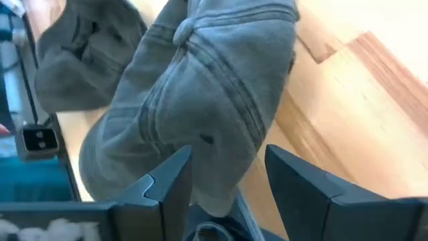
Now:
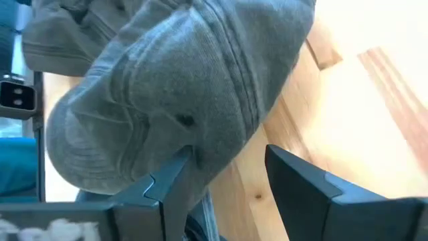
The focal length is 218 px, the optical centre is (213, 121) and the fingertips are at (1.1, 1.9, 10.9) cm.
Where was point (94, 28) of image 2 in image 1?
[97, 61]
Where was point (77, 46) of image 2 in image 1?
[87, 83]
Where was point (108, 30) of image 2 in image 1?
[112, 62]
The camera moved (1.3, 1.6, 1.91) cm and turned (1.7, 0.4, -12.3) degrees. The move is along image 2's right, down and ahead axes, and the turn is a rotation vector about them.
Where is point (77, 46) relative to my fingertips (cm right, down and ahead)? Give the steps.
In image 1: (87, 83)
Lens distortion: small
Corrected for the turn = (87, 83) rotated by (-1.7, -0.4, 12.3) degrees = (96, 63)
Disparity in x = 96 - 77 = 19 px
Pixels from centre = 96 - 213 = -117 px
Depth = (focal length * move right - pixels from centre * move ahead) / disparity = (218 * 1.3 - (-117) * 1.91) / 19 = (283.4 - (-223.47)) / 19 = 506.87 / 19 = 26.7 cm
Right of the camera: about -16.9 cm
Down from the camera: about -9.2 cm
From the fingertips = (right, down, depth) - fingertips = (-16.9, -9.2, 26.7) - (1.1, 1.9, 10.9) = (-18.0, -11.1, 15.8) cm
Would the fingertips close on that exact spot? no
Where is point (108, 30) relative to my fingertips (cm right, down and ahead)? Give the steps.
In image 1: (112, 62)
Lens distortion: small
Corrected for the turn = (112, 62) rotated by (-1.7, -0.4, 12.3) degrees = (125, 49)
Disparity in y = 49 - 30 = 19 px
Pixels from centre = 49 - 121 = -72 px
Depth = (focal length * move down - pixels from centre * move ahead) / disparity = (218 * 1.6 - (-72) * 1.91) / 19 = (348.8 - (-137.52)) / 19 = 486.32 / 19 = 25.6 cm
Right of the camera = (x - centre x) * depth / focal length = (108 - 213) * 25.6 / 218 = -12.3 cm
Down from the camera = (y - centre y) * depth / focal length = (30 - 121) * 25.6 / 218 = -10.7 cm
From the fingertips = (right, down, depth) - fingertips = (-12.3, -10.7, 25.6) - (1.1, 1.9, 10.9) = (-13.4, -12.6, 14.7) cm
Would the fingertips close on that exact spot? no
